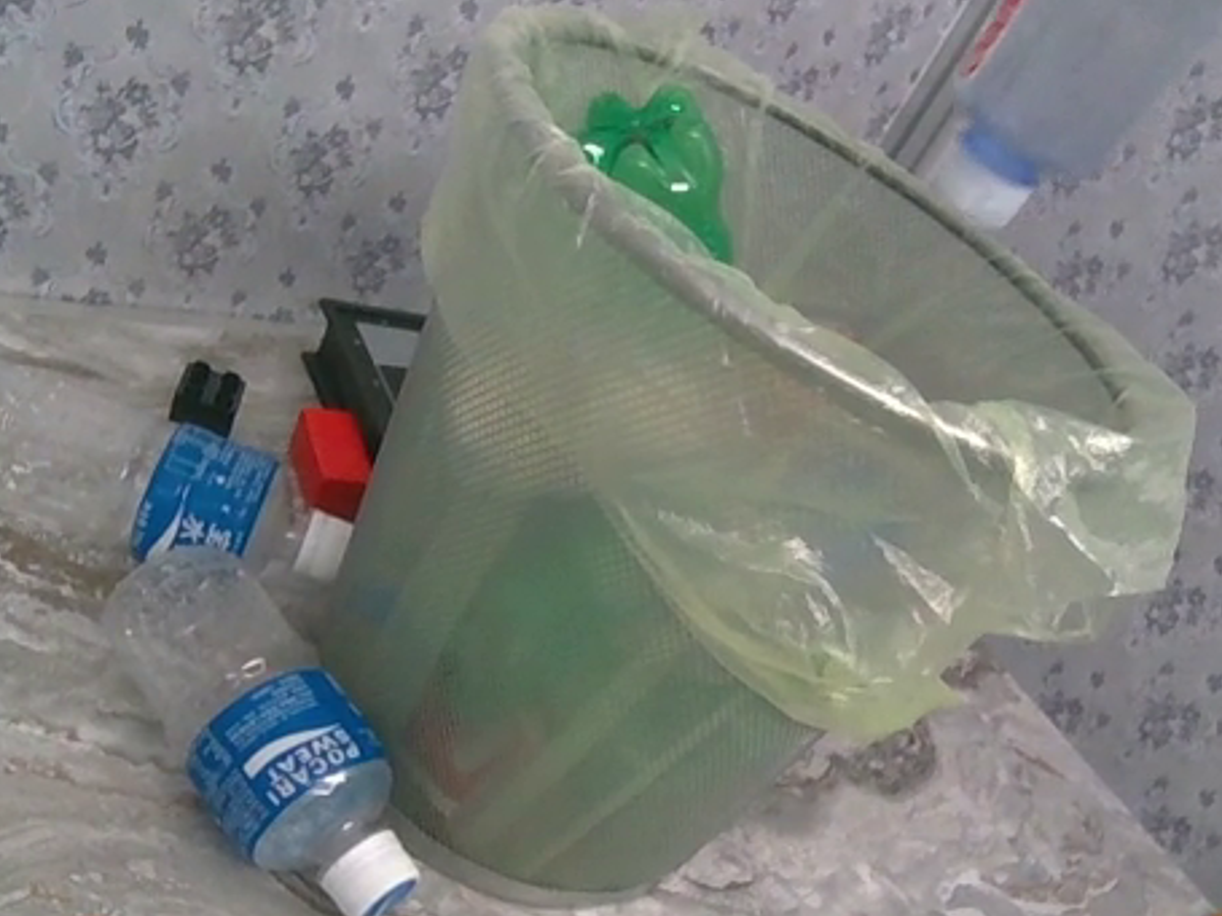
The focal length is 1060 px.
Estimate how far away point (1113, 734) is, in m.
0.824
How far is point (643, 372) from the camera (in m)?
0.278
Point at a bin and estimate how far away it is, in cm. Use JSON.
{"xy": [699, 511], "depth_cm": 29.0}
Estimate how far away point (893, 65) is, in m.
0.838
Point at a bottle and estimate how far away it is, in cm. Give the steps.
Location: (288, 769)
Opposite edges: (147, 563), (388, 912)
Span in the image = √((388 − 147)² + (912 − 563)²) = 424 px
Physical span ≈ 16.5 cm
Depth = focal length × physical span ÷ span in the image = 1060 × 16.5 ÷ 424 = 41.2 cm
